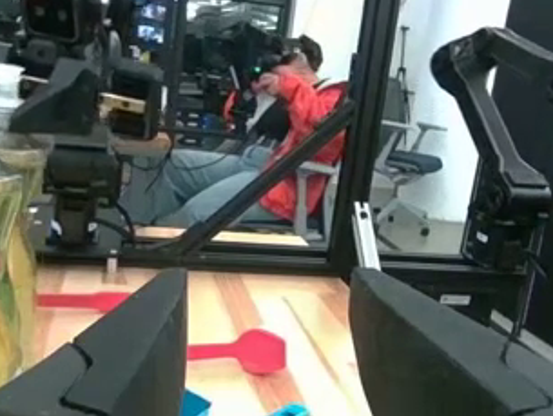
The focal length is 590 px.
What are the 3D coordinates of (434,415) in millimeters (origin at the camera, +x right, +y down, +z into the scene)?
(20, 26, 77)

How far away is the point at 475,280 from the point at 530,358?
2.697 ft

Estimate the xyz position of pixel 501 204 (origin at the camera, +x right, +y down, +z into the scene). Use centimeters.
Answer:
(30.2, -0.5, 82.8)

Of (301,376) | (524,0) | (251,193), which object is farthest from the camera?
(524,0)

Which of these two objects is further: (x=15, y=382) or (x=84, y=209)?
(x=84, y=209)

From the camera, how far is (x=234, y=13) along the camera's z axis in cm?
444.1

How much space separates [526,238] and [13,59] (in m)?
0.723

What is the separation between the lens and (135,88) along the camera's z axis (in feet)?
1.650

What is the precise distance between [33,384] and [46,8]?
46.5 centimetres

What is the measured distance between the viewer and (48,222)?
0.745m

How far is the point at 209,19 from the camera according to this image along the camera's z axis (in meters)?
4.426

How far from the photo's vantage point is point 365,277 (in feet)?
0.341

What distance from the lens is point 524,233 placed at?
86.6cm

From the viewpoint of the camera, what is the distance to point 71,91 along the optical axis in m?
0.451

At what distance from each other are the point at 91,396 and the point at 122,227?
742mm

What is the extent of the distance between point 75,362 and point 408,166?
4.253 m

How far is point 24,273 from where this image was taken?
354mm

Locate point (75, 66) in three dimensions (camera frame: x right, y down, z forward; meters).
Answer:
(-0.163, -0.114, 0.458)

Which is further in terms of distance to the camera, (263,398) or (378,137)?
(378,137)

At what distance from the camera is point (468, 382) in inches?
2.70

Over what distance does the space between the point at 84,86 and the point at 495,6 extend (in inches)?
163.86

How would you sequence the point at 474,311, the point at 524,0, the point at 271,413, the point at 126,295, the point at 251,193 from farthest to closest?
the point at 524,0
the point at 474,311
the point at 251,193
the point at 126,295
the point at 271,413

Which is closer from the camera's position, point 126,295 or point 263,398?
point 263,398
